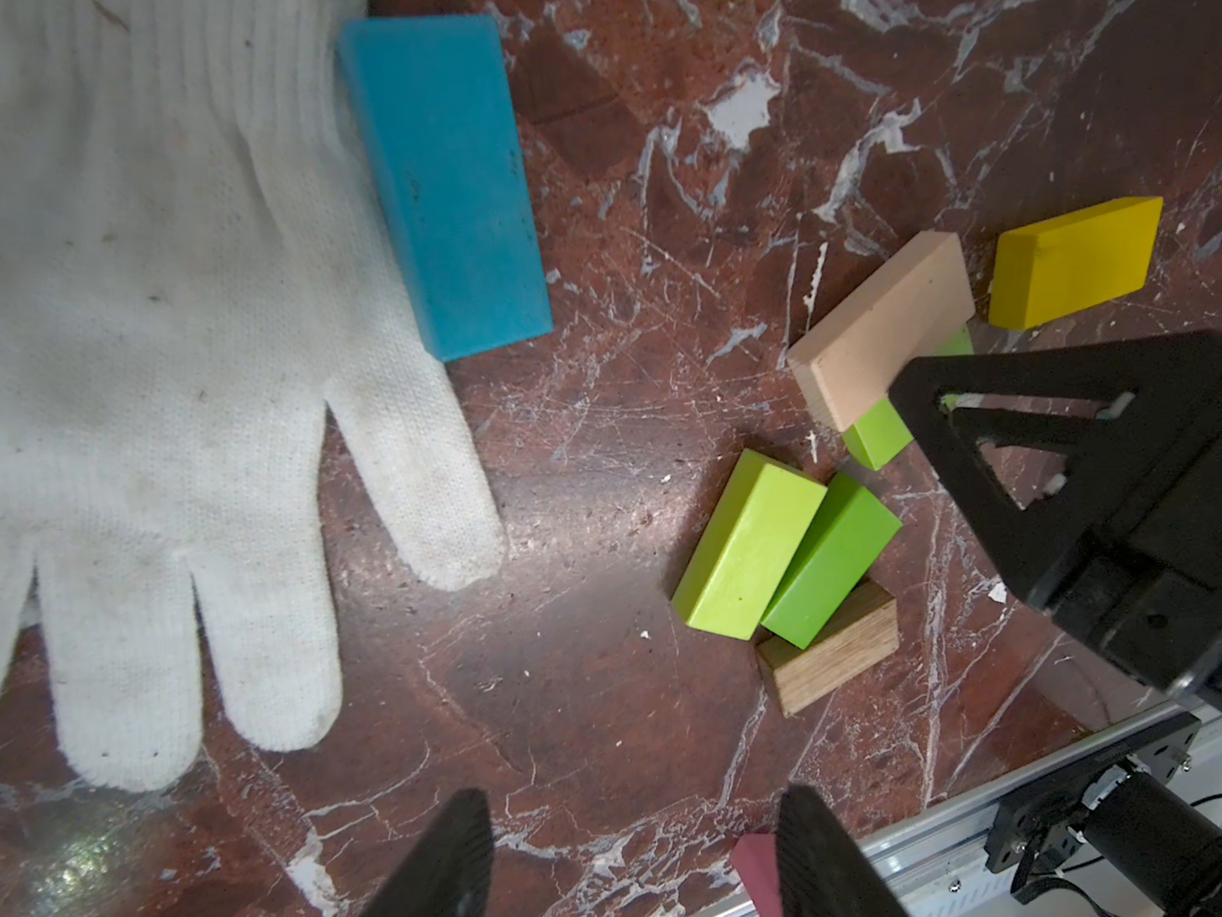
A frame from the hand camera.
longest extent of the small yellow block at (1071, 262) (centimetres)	6.3
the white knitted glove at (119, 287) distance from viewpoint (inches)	4.5
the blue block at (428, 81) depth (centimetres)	11.1
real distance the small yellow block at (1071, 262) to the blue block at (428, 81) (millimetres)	210
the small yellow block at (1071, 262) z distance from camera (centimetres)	19.5
